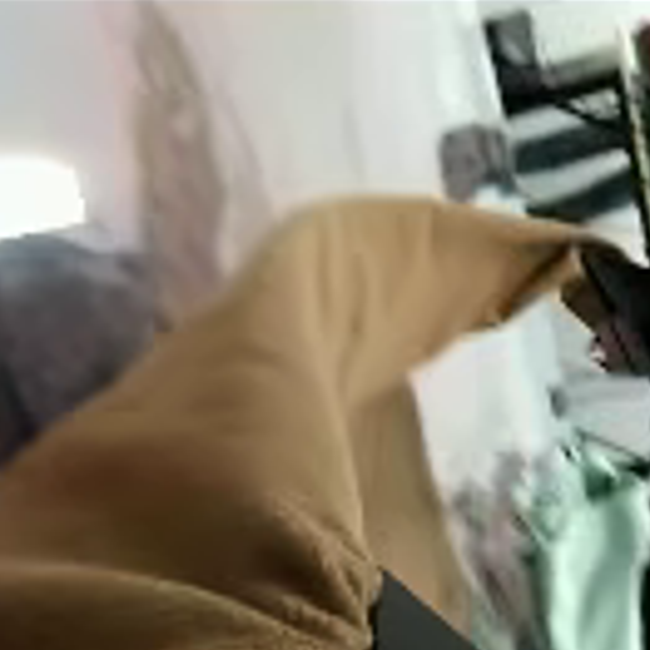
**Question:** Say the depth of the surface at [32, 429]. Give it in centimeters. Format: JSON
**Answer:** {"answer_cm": 36.3}

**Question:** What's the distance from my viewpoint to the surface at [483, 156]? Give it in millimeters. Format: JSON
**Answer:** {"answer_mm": 1004}

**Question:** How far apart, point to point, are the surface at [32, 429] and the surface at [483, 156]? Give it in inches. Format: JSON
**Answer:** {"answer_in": 27.5}

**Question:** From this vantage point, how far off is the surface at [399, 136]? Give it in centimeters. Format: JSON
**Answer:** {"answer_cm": 78.5}

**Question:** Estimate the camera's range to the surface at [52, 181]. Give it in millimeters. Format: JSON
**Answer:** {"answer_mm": 403}

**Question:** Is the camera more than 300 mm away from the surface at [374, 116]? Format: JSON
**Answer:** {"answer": true}

